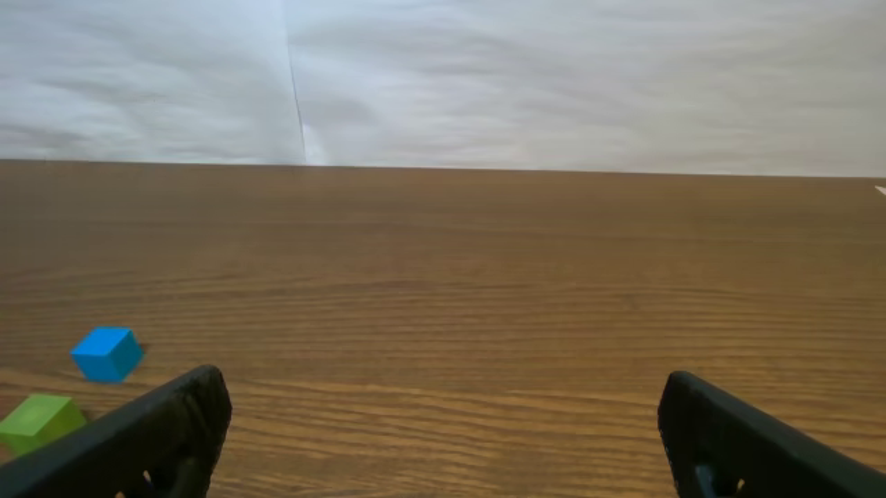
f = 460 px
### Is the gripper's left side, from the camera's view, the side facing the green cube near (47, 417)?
yes

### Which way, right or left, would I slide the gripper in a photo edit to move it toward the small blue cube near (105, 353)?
left

